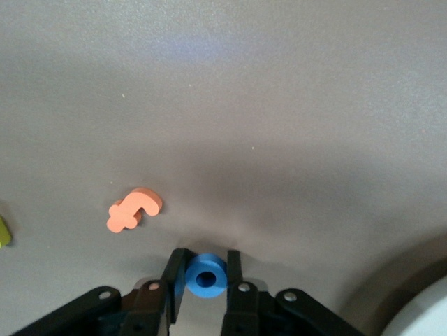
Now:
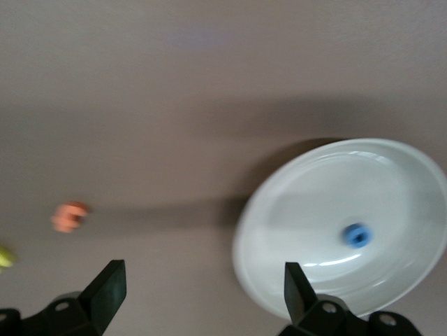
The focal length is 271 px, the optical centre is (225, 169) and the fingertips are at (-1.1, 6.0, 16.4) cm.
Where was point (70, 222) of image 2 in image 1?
[129, 220]
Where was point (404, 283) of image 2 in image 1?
out of view
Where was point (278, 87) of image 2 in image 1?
out of view
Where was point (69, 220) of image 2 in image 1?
[130, 216]
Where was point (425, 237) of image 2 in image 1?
out of view
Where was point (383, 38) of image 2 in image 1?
out of view
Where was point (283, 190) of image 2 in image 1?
out of view
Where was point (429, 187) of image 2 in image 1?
out of view
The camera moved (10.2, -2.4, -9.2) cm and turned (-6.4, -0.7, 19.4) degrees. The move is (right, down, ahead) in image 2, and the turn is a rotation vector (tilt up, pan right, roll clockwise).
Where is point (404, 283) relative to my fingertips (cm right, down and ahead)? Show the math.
Same point in image 1: out of view, so can't triangulate
Depth ≈ 27.2 cm
Right of the camera ≈ 18.2 cm
Down from the camera ≈ 11.6 cm
Offset = (right, down, depth) - fingertips = (18.2, 11.6, 27.2) - (-1.1, 6.0, 16.4) = (19.3, 5.6, 10.8) cm
Would the fingertips close on that exact spot? no
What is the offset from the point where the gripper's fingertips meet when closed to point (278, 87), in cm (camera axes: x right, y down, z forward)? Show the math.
Same point in image 1: out of view, so can't triangulate
Depth ≈ 21.5 cm
Right of the camera = (x - centre x) × depth / focal length = (278 - 225) × 21.5 / 271 = 4.2 cm
Down from the camera = (y - centre y) × depth / focal length = (87 - 169) × 21.5 / 271 = -6.5 cm
Offset = (right, down, depth) - fingertips = (4.2, -6.5, 21.5) - (-1.1, 6.0, 16.4) = (5.3, -12.5, 5.1) cm
Would the fingertips close on that exact spot? no
